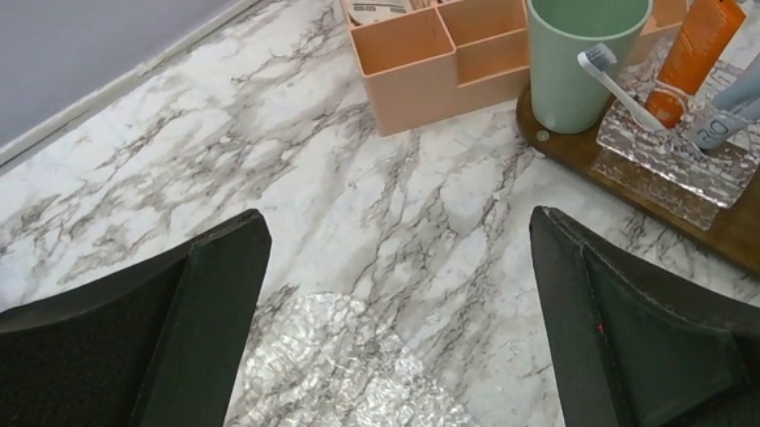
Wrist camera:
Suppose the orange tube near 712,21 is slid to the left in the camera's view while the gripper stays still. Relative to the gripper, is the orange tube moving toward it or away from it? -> Toward it
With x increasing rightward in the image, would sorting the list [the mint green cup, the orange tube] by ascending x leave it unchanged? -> Yes
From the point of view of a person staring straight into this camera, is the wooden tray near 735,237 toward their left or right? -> Left
